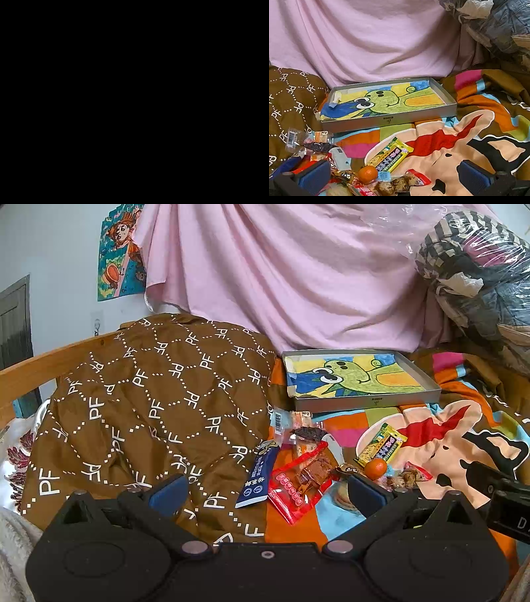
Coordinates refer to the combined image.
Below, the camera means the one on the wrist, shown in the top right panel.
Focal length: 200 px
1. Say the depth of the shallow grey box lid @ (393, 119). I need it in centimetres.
49.1 cm.
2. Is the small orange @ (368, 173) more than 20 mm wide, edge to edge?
Yes.
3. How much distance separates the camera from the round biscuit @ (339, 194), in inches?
12.6 in.
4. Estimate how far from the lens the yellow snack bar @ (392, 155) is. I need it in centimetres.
43.0 cm.
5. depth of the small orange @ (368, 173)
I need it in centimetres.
35.2 cm.
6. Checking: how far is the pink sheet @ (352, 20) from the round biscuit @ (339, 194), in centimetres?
60.0 cm.
